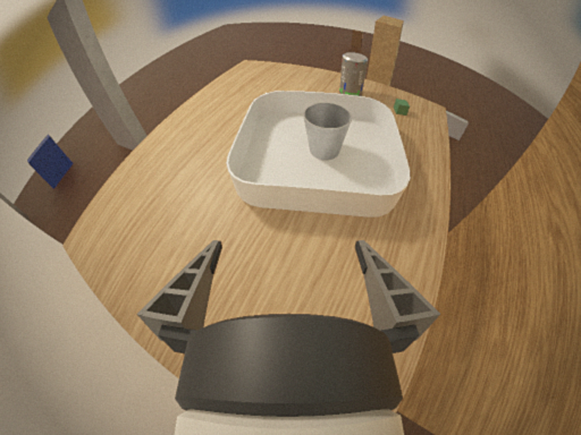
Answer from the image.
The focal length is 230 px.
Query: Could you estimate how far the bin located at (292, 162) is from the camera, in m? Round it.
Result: 0.43 m, roughly.
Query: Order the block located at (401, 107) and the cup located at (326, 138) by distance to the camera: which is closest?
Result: The cup is the nearer one.
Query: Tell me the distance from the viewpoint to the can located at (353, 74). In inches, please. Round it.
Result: The depth is 19 in.
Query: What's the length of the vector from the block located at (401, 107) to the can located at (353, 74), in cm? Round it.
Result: That's roughly 15 cm.
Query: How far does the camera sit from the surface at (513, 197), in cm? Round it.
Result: It's 51 cm away.
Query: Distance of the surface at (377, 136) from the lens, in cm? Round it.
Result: It's about 47 cm away.
